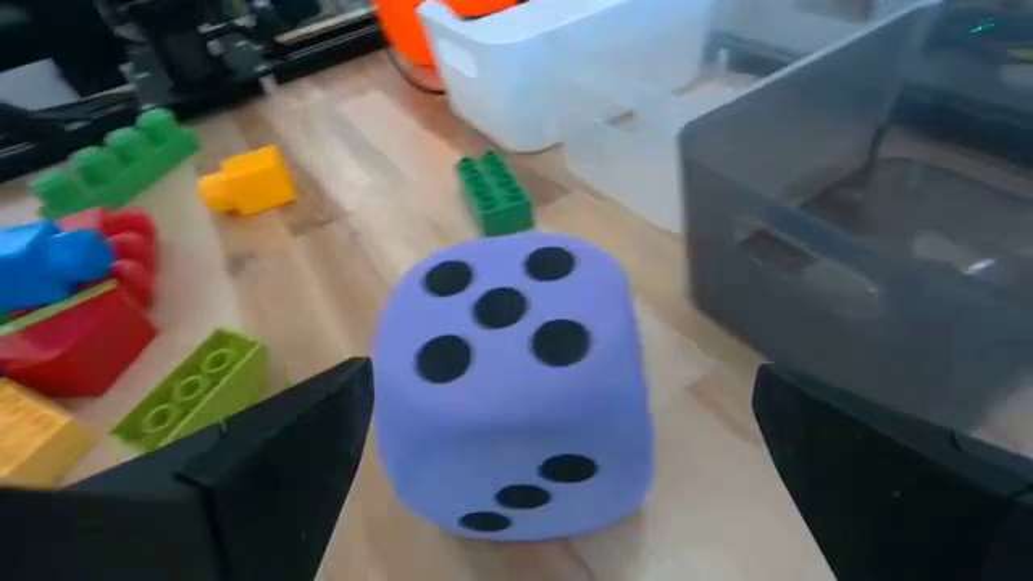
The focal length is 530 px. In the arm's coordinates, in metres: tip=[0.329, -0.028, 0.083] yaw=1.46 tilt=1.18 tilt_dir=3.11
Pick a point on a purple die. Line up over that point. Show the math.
Purple die: at (514, 426)
Where the gripper would land: (598, 560)
Error right in the image ≈ -0.016 m
Error up in the image ≈ 0.005 m
Image right, in the arm's axes = (cos(yaw), sin(yaw)) = (cos(1.46), sin(1.46)) = (0.111, 0.994)
Image up, in the arm's axes = (-sin(yaw), cos(yaw)) = (-0.994, 0.111)
Move = error right × image right + error up × image up = -0.016 × (0.111, 0.994) + 0.005 × (-0.994, 0.111) = (-0.007, -0.015) m
New position = tip + move = (0.329, -0.028) + (-0.007, -0.015) = (0.322, -0.043) m
Distance to move = √((-0.007)² + (-0.015)²) = 0.017 m
Lined up to begin with (within 0.02 m)? 0.017 < 0.02, so yes
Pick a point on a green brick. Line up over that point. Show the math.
Green brick: at (496, 199)
Where the gripper would land: (598, 560)
Error right in the image ≈ -0.038 m
Error up in the image ≈ 0.191 m
Image right, in the arm's axes = (cos(yaw), sin(yaw)) = (cos(1.46), sin(1.46)) = (0.111, 0.994)
Image up, in the arm's axes = (-sin(yaw), cos(yaw)) = (-0.994, 0.111)
Move = error right × image right + error up × image up = -0.038 × (0.111, 0.994) + 0.191 × (-0.994, 0.111) = (-0.194, -0.017) m
New position = tip + move = (0.329, -0.028) + (-0.194, -0.017) = (0.135, -0.045) m
Distance to move = √((-0.194)² + (-0.017)²) = 0.195 m
Lined up to begin with (within 0.02 m)? 0.195 ≥ 0.02, so no
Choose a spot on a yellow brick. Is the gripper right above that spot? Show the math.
Yellow brick: at (44, 441)
Where the gripper would land: (598, 560)
Error right in the image ≈ -0.230 m
Error up in the image ≈ 0.051 m
Image right, in the arm's axes = (cos(yaw), sin(yaw)) = (cos(1.46), sin(1.46)) = (0.111, 0.994)
Image up, in the arm's axes = (-sin(yaw), cos(yaw)) = (-0.994, 0.111)
Move = error right × image right + error up × image up = -0.230 × (0.111, 0.994) + 0.051 × (-0.994, 0.111) = (-0.076, -0.223) m
New position = tip + move = (0.329, -0.028) + (-0.076, -0.223) = (0.253, -0.251) m
Distance to move = √((-0.076)² + (-0.223)²) = 0.236 m
Lined up (within 0.02 m)? 0.236 ≥ 0.02, so no
